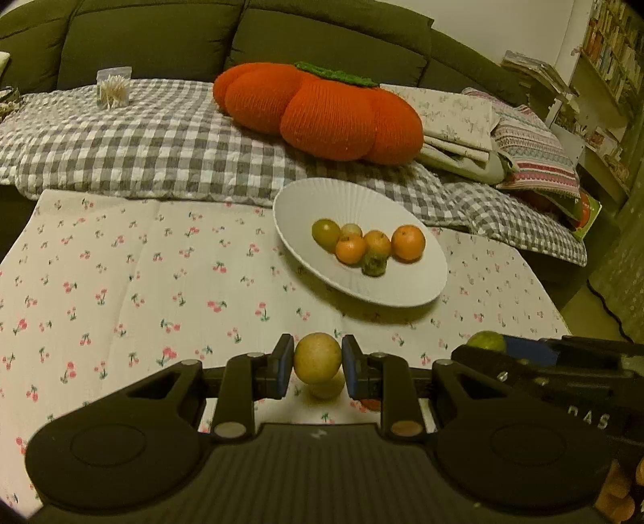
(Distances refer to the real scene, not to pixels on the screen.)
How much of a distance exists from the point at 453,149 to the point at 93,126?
0.663m

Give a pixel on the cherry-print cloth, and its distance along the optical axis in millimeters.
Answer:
(120, 282), 233 millimeters

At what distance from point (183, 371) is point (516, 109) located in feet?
3.421

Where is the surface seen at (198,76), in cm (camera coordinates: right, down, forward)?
(-32.4, -52.6, 64.2)

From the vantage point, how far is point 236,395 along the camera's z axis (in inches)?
2.99

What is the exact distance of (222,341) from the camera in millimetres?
226

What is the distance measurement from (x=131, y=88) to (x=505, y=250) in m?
0.860

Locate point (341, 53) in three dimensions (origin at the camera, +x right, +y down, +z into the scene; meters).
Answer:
(0.068, -0.612, 0.682)

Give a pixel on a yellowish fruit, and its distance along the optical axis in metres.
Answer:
(317, 358), 0.142 metres

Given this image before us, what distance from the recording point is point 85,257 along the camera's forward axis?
0.776 feet

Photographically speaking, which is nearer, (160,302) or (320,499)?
(320,499)

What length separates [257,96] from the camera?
1.096 feet

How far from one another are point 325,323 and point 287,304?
3.8 centimetres

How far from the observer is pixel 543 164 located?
55.2 cm

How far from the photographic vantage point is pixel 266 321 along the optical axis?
0.814 ft

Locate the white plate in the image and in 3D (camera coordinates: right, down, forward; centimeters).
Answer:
(305, 194), at (-1.5, -9.2, 35.3)

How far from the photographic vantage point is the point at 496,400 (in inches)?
2.46

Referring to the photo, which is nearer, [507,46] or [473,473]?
[473,473]

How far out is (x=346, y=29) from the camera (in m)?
0.654

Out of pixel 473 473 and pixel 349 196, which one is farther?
pixel 349 196
